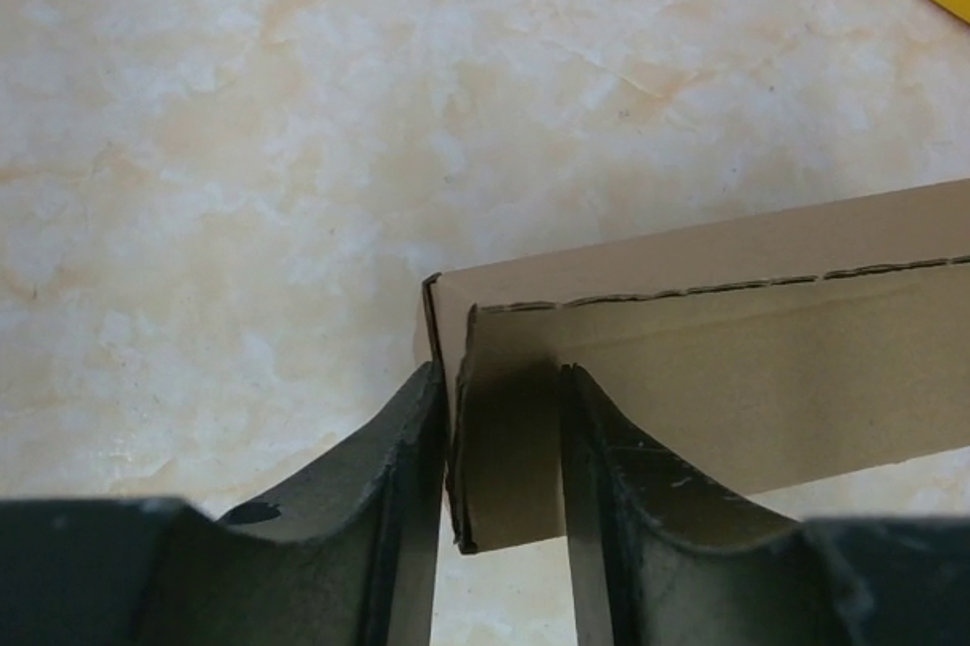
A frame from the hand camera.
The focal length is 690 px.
1. Current distance from fingertips to the cardboard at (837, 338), in centimetres?
7.5 cm
